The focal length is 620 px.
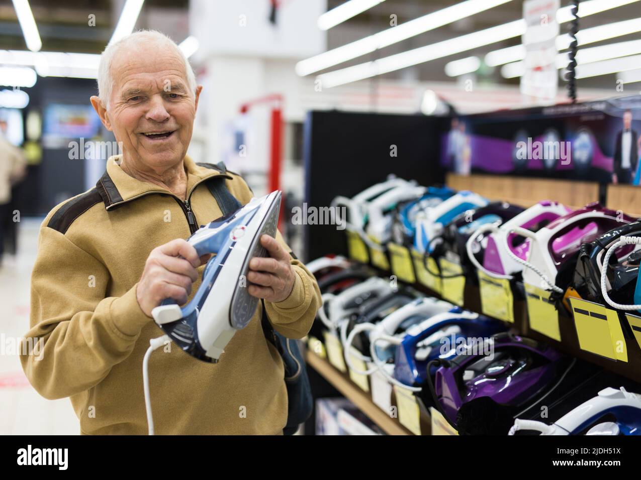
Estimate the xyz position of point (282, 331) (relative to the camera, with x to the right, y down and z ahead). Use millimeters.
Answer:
(-88, 210, 1421)

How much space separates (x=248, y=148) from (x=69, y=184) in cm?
922

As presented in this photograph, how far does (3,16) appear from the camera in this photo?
44.5 ft

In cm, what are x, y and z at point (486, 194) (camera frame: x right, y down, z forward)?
(75, -21, 279)

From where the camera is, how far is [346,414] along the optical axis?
2.82 metres

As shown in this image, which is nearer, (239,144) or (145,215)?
(145,215)

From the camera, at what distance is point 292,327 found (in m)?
1.39

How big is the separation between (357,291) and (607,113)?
47.2 inches

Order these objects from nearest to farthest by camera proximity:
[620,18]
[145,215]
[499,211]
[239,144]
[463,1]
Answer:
[145,215], [499,211], [239,144], [463,1], [620,18]

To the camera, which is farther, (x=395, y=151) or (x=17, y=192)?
(x=17, y=192)

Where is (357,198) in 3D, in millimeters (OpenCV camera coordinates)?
(170, -192, 2854)

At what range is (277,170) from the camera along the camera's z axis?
4.87 metres

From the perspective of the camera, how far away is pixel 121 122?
1257 mm

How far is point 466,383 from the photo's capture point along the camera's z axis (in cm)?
175

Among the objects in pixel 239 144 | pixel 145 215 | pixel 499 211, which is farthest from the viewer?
pixel 239 144

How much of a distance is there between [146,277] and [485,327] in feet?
4.27

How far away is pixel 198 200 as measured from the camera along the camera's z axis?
1404mm

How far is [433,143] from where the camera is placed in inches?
122

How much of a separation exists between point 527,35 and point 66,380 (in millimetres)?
2132

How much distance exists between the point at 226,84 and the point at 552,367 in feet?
28.1

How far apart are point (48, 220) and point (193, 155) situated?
10075mm

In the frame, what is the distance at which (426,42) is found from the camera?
1437 cm

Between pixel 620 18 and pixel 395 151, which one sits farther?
pixel 620 18
